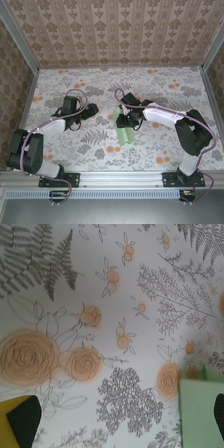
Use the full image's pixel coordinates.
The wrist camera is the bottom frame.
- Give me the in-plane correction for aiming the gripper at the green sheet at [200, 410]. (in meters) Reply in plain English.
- That's 0.080 m right and 0.082 m down.
